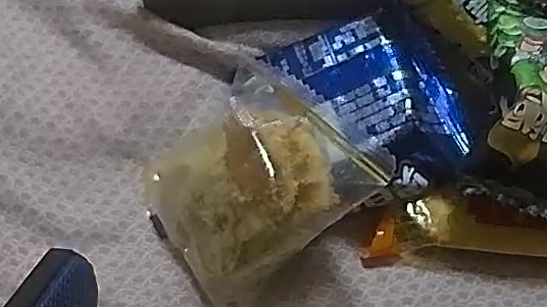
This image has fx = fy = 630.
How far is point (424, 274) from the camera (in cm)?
19.3
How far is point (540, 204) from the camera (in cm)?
17.9
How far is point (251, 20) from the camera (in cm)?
22.7
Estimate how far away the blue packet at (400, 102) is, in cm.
20.4
